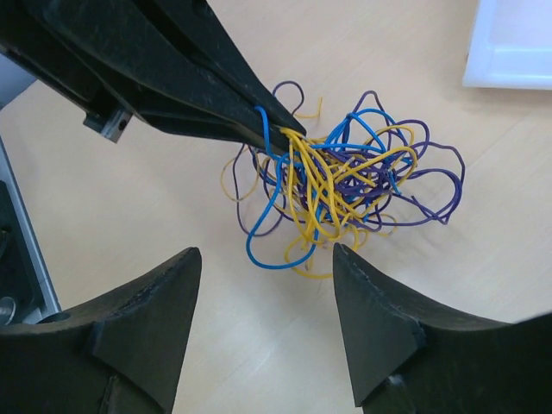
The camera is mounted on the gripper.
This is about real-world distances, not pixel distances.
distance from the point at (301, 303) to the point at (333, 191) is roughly 13.0 cm
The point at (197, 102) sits 13.9 cm from the camera.
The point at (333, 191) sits 16.2 cm from the camera.
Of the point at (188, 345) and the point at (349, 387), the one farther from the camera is the point at (188, 345).
